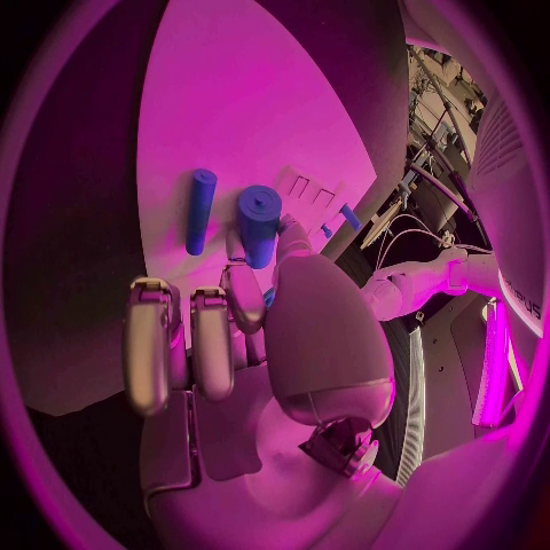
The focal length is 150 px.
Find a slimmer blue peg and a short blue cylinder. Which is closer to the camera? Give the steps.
Slimmer blue peg: pixel (199, 209), depth ≈ 8.2 cm
Short blue cylinder: pixel (260, 224), depth ≈ 10.5 cm
Depths: 8.2 < 10.5
Closer to the camera: slimmer blue peg
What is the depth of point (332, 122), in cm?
10.7
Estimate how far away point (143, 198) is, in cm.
6.6
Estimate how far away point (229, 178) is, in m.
0.096
